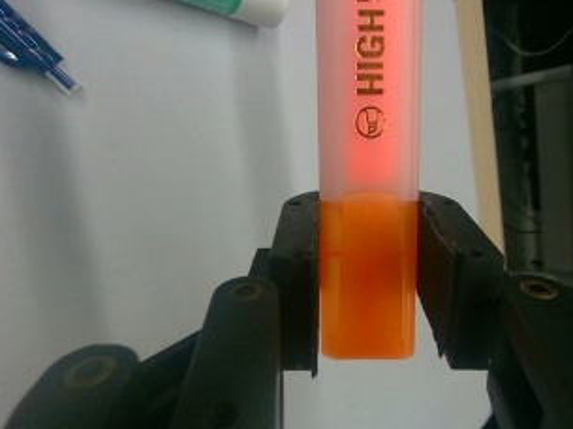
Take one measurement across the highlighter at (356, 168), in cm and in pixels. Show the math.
Real size: about 1.9 cm
Opposite edges: (320, 168), (416, 168)
Size in the image = 416 - 320 = 96 px
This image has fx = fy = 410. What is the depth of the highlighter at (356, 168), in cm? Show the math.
Depth = focal length * real size / size in the image = 410 * 1.9 / 96 = 8.1 cm
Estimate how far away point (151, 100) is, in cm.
17.9
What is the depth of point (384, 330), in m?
0.090
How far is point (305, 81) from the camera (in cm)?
23.9
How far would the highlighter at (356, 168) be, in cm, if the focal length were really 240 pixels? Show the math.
Depth = focal length * real size / size in the image = 240 * 1.9 / 96 = 4.8 cm
